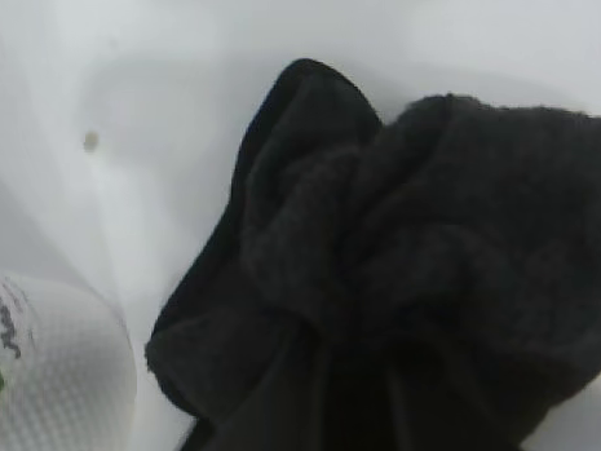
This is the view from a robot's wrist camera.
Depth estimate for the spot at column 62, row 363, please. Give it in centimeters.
15.2 centimeters

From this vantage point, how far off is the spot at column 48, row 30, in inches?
8.2 inches

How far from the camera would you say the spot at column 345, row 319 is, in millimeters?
106 millimeters

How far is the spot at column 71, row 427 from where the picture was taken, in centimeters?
15.5 centimeters

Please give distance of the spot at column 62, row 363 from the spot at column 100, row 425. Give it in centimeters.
2.4 centimeters

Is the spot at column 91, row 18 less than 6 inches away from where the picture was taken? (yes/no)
No

